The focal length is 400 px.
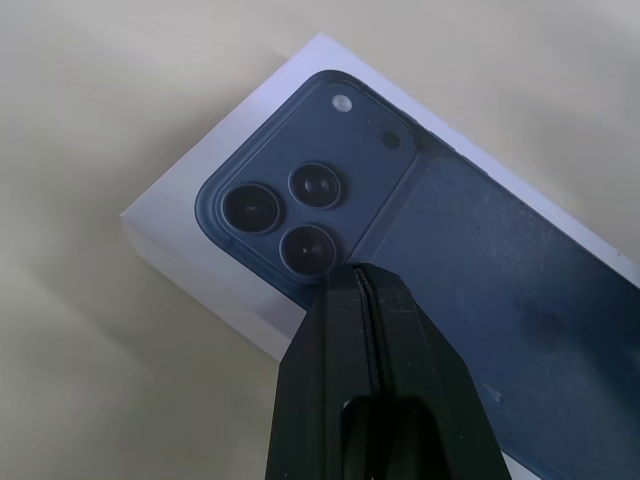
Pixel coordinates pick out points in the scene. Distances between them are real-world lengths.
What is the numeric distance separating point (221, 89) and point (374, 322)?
0.11 m

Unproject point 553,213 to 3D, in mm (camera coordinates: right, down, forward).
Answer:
(81, -10, 136)

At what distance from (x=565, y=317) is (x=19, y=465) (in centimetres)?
15.1

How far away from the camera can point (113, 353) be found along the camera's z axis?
0.10 m

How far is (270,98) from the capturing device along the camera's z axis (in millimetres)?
114

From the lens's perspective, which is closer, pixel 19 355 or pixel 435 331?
pixel 435 331

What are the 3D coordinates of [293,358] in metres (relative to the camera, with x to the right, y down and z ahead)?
(-0.004, 0.019, 0.066)

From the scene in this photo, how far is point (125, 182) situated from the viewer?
11.6 cm

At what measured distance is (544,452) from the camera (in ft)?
0.34

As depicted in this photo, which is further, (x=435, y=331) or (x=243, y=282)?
(x=243, y=282)

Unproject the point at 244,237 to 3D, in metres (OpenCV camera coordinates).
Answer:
(-0.019, -0.001, 0.100)

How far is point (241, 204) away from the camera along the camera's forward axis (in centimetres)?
10.1

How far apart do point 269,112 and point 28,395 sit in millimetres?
96

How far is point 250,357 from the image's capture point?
10.6 centimetres

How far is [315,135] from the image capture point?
114 mm

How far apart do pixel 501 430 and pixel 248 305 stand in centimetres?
7.3

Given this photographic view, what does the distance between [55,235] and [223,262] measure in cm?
5.2

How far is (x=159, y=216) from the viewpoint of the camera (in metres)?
0.10

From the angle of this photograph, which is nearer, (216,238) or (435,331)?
(435,331)

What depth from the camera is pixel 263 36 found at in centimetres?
15.7

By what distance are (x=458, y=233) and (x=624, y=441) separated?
0.250 feet
